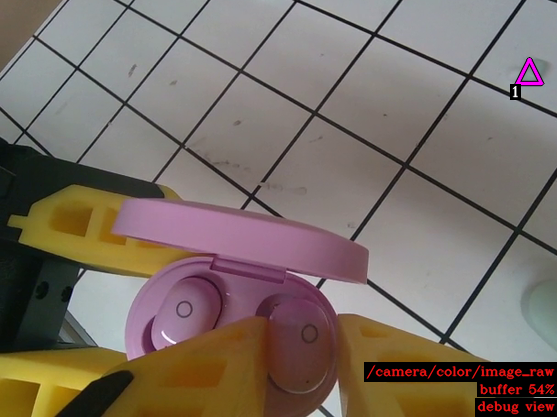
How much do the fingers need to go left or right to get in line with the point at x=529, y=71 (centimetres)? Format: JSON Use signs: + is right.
{"right_cm": 19.4}
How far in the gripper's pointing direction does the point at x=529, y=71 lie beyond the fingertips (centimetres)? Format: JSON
{"value_cm": 24.8}
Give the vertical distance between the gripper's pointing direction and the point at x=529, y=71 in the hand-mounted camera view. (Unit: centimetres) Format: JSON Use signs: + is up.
{"up_cm": 3.6}
